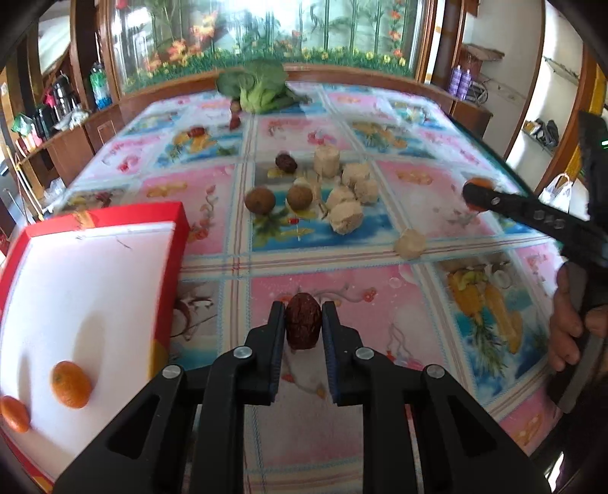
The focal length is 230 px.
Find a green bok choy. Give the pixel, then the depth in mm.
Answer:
(258, 89), 325 mm

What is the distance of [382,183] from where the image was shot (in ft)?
0.78

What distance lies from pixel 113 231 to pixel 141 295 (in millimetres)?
87

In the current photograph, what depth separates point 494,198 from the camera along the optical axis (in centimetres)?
13.2

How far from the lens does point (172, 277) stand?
142 mm

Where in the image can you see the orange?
[479,183]

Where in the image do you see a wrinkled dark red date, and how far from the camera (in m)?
[303, 327], 0.112 m

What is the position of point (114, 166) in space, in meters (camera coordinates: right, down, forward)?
(-0.288, -0.131, 0.258)

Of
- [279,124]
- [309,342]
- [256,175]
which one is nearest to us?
[309,342]

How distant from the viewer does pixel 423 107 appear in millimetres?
453

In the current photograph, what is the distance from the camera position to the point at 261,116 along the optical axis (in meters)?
0.35

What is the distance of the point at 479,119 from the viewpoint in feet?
3.40

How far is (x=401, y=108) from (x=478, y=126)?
1281mm

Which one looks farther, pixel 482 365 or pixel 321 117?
pixel 321 117

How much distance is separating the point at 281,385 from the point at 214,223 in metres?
0.14

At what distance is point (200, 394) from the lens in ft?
0.21

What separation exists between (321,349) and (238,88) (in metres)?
0.41

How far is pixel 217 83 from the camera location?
1.050 feet

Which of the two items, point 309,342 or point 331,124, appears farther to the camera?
point 331,124

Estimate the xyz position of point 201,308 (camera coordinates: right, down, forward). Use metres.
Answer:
(-0.067, 0.039, 0.143)
